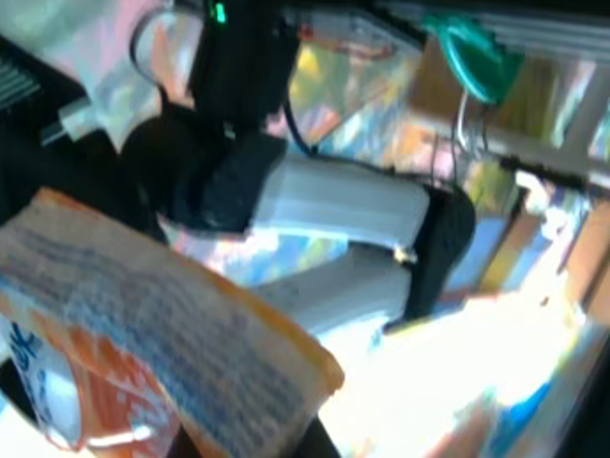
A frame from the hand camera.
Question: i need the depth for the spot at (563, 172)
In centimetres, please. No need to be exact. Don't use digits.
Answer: One hundred eighteen centimetres

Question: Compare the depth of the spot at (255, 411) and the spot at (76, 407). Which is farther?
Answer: The spot at (76, 407)

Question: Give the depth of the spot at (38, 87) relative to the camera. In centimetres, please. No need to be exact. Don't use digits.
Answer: Twenty-nine centimetres

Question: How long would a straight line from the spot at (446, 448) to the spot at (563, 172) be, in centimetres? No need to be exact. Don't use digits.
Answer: Two hundred fifteen centimetres

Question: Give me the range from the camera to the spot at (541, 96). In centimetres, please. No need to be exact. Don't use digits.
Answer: One hundred nineteen centimetres

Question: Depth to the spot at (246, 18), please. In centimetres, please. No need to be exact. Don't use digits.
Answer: Thirty-two centimetres

